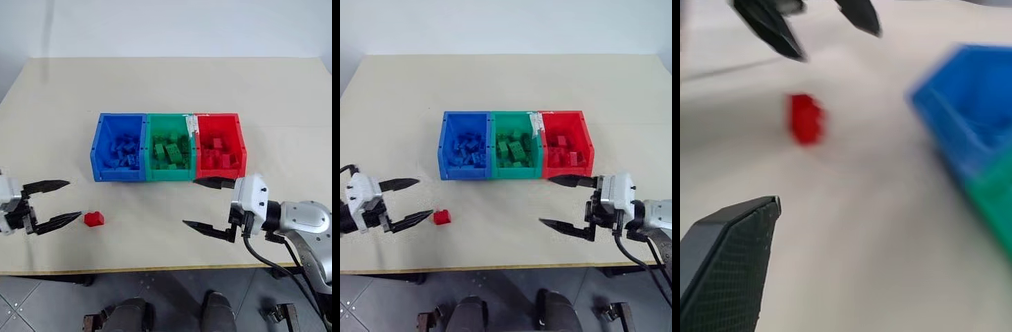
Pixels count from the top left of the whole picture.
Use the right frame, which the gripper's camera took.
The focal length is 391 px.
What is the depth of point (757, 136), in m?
0.31
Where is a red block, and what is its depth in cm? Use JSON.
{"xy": [805, 119], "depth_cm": 29.6}
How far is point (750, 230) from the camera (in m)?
0.08
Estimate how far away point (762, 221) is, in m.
0.09
